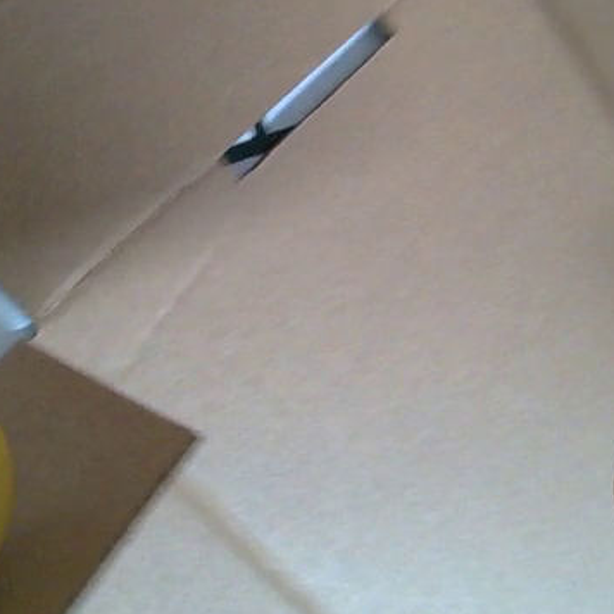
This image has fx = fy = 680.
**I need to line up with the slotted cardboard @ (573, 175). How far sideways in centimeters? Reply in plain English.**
8.0 centimeters to the right, approximately.

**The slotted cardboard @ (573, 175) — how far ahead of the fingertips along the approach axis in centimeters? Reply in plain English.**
I'd say 12.3 centimeters.

